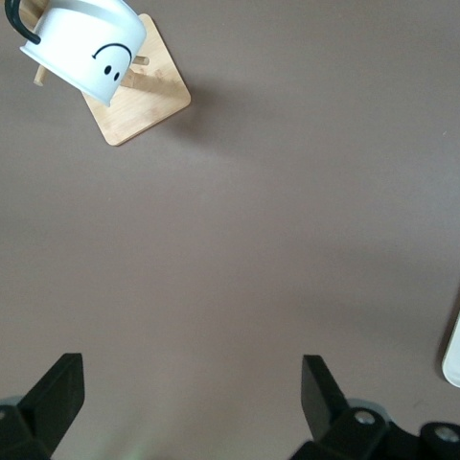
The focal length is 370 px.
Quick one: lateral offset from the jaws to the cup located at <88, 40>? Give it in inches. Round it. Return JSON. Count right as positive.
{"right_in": -4}
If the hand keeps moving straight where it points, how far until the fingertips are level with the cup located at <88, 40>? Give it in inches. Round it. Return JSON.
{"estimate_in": 7}
